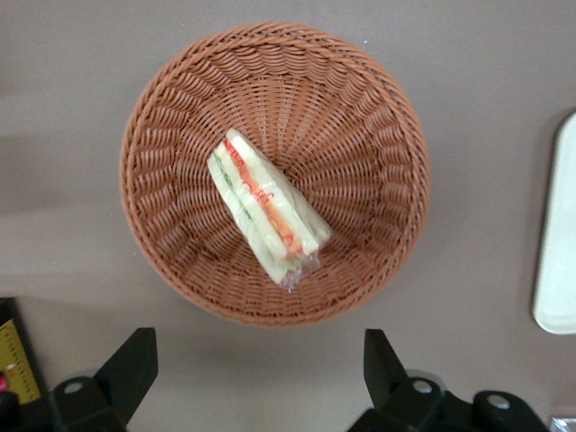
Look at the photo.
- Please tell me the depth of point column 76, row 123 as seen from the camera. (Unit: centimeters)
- 37.4 cm, roughly.
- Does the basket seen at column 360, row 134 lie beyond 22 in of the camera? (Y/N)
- N
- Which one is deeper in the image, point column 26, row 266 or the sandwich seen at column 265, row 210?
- Point column 26, row 266 is deeper.
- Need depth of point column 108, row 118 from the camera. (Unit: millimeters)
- 371 mm or so.
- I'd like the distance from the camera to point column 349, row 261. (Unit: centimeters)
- That's 38.5 cm.
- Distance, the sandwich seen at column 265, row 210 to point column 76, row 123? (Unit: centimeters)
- Roughly 24.0 cm.
